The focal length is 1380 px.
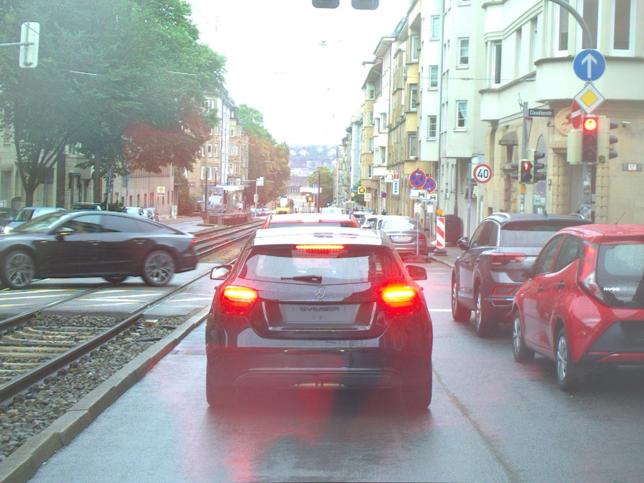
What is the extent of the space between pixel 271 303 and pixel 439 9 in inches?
2622

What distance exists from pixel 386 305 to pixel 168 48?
54.7 meters

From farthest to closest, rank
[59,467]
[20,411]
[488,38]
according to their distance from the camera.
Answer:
[488,38]
[20,411]
[59,467]

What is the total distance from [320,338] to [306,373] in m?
0.28

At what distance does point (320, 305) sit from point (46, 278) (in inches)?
611

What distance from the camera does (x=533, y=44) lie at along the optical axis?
47.3m

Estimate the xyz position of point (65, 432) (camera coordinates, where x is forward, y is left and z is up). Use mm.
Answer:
(9216, 1713, -1265)

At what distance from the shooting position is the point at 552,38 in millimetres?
42218

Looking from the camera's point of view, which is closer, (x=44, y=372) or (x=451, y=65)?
(x=44, y=372)

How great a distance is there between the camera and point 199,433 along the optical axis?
387 inches

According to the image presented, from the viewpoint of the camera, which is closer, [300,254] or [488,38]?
[300,254]

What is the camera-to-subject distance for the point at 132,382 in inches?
470

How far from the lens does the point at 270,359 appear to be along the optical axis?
34.0ft

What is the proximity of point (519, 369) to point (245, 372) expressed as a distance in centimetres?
434

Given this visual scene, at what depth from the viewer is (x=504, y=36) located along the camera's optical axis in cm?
5097

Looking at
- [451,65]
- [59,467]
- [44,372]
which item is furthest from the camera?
[451,65]

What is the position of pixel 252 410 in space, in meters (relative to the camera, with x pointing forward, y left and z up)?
(10.58, 0.54, -1.29)

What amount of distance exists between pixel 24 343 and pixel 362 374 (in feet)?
25.2

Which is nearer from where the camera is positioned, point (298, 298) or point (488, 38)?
point (298, 298)

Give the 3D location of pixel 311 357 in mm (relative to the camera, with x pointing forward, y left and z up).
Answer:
(10237, 75, -855)

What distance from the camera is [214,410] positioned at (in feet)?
34.6

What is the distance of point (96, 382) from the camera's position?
40.3 feet

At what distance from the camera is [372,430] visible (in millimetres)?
10243
